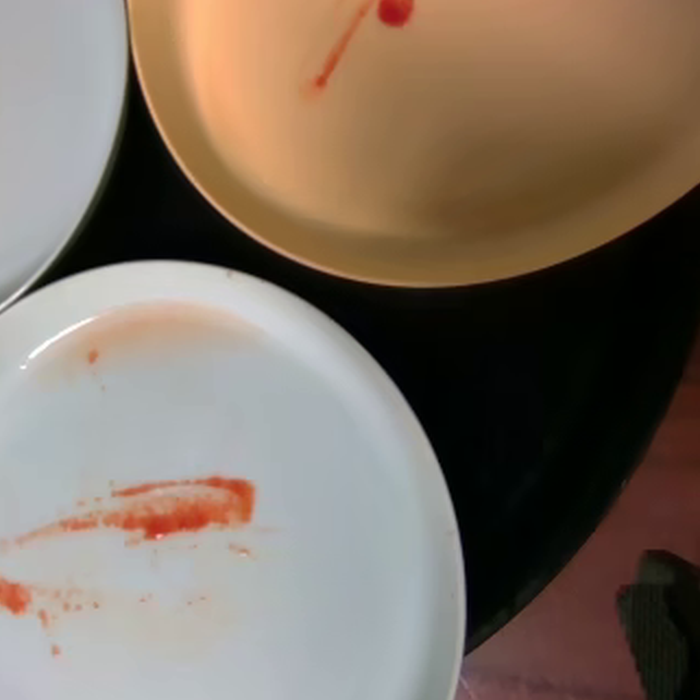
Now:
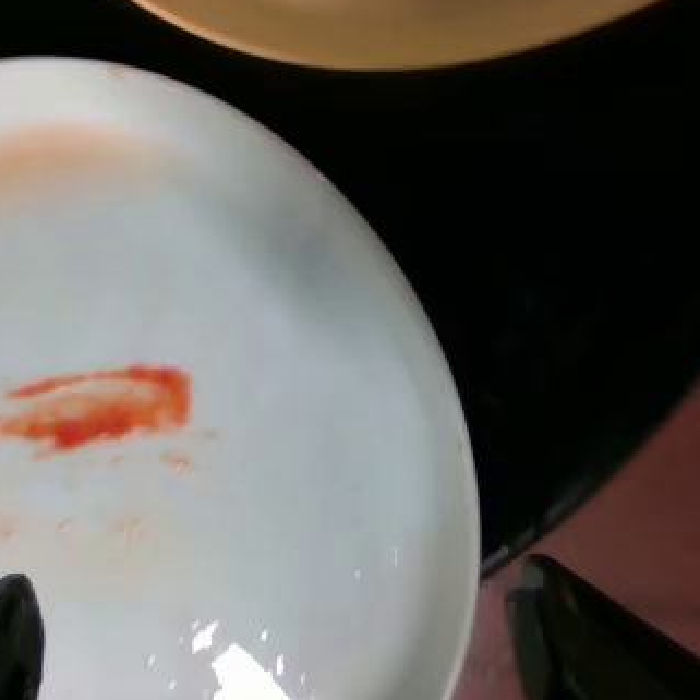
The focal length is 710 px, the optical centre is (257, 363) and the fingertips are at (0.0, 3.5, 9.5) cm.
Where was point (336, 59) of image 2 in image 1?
[379, 278]
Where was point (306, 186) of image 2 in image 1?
[353, 357]
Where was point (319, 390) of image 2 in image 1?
[351, 500]
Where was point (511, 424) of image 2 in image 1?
[490, 536]
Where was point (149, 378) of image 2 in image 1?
[224, 486]
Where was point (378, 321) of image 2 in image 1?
[397, 451]
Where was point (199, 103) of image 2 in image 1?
[284, 297]
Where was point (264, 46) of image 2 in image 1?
[332, 267]
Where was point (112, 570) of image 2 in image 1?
[178, 639]
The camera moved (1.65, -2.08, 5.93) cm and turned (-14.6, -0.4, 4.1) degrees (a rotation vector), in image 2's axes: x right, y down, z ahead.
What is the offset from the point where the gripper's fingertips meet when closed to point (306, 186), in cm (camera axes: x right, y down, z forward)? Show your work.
Same point in image 1: (353, 357)
Lens distortion: small
Corrected for the turn = (353, 357) rotated by (14.6, 0.4, -4.1) degrees = (354, 164)
Shift in x = 354 − 306 = 48 px
Pixels from centre = 354 − 257 = 97 px
Depth = (focal length × move right − pixels from centre × move ahead) ÷ shift = (710 × 1.65 − 97 × 5.93) ÷ 48 = (1171.5 − 575.21) ÷ 48 = 596.29 ÷ 48 = 12.4 cm
Right of the camera = (x − centre x) × depth ÷ focal length = (306 − 257) × 12.4 ÷ 710 = 0.9 cm
Down from the camera = (y − centre y) × depth ÷ focal length = (186 − 363) × 12.4 ÷ 710 = -3.1 cm
Offset = (right, down, depth) − fingertips = (0.9, -3.1, 12.4) − (0.0, 3.5, 9.5) = (0.9, -6.6, 2.9) cm
Is that point where the fingertips would close? no
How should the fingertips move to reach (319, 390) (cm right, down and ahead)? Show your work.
Same point in image 1: (351, 500)
Lens distortion: small
Corrected for the turn = (351, 500) rotated by (14.6, 0.4, -4.1) degrees = (358, 310)
Shift in y = 310 − 390 = -80 px
Pixels from centre = 310 − 363 = -53 px
Depth = (focal length × move down − pixels from centre × move ahead) ÷ shift = (710 × (-2.08) − (-53) × 5.93) ÷ (-80) = (-1476.8 − (-314.29)) ÷ (-80) = -1162.51 ÷ (-80) = 14.5 cm
Right of the camera = (x − centre x) × depth ÷ focal length = (319 − 257) × 14.5 ÷ 710 = 1.3 cm
Down from the camera = (y − centre y) × depth ÷ focal length = (390 − 363) × 14.5 ÷ 710 = 0.6 cm
Offset = (right, down, depth) − fingertips = (1.3, 0.6, 14.5) − (0.0, 3.5, 9.5) = (1.3, -2.9, 5.0) cm
Is that point where the fingertips would close? no
